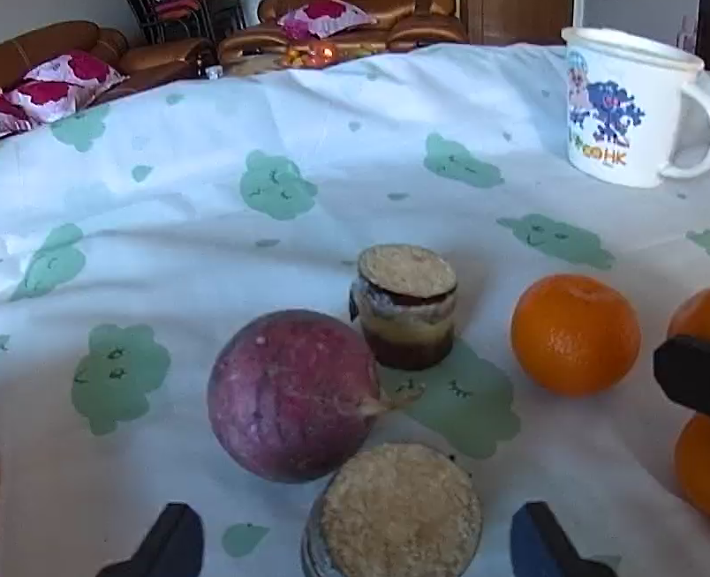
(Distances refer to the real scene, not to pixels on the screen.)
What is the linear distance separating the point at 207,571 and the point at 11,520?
78 mm

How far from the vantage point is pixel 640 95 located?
0.28 m

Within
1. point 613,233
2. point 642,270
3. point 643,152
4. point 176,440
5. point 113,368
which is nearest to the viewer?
point 176,440

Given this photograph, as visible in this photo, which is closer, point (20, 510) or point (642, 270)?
point (20, 510)

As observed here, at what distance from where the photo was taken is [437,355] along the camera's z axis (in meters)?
0.20

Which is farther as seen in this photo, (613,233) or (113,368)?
(613,233)

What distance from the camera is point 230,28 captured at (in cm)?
369.3

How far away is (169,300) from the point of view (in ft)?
0.79

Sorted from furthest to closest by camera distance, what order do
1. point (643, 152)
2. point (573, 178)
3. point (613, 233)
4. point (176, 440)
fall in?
point (573, 178) → point (643, 152) → point (613, 233) → point (176, 440)

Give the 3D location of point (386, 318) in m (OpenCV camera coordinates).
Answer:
(0.011, 0.010, 0.185)

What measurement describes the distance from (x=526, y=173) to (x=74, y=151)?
29.6cm

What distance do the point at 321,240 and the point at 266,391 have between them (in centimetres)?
14.9

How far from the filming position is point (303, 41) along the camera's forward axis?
9.868 feet

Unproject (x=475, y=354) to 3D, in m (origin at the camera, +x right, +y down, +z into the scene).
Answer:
(0.046, 0.024, 0.201)

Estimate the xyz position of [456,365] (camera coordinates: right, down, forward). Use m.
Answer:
(0.038, 0.028, 0.196)

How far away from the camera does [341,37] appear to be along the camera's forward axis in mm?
2993

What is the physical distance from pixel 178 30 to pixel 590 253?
3.98 m

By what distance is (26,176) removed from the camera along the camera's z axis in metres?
0.30

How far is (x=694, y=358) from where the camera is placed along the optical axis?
0.363 ft

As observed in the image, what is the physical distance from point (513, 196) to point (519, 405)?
0.552ft

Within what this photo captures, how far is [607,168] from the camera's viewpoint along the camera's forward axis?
1.075 ft

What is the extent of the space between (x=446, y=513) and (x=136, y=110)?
32.3 centimetres
